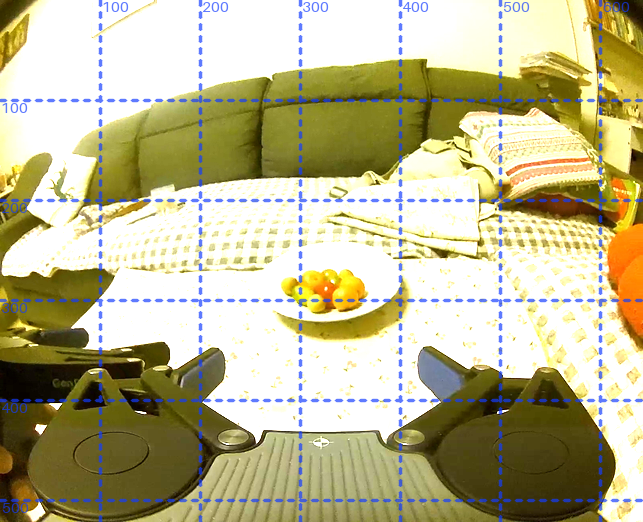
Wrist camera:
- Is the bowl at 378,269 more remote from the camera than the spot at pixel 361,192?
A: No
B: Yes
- A: No
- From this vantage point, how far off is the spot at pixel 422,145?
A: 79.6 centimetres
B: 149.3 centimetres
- A: 79.6 centimetres
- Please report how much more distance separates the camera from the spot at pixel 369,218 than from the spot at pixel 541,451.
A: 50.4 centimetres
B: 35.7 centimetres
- A: 50.4 centimetres
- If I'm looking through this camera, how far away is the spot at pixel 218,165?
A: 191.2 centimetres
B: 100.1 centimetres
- B: 100.1 centimetres
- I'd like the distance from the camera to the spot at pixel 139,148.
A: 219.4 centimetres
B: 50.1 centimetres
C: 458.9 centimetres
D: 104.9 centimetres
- D: 104.9 centimetres
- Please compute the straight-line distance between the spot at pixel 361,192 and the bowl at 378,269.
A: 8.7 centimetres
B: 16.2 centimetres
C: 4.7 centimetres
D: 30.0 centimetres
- D: 30.0 centimetres
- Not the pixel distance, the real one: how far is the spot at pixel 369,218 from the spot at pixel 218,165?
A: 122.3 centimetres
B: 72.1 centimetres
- B: 72.1 centimetres
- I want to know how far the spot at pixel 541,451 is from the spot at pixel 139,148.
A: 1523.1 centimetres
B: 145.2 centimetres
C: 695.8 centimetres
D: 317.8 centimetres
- B: 145.2 centimetres
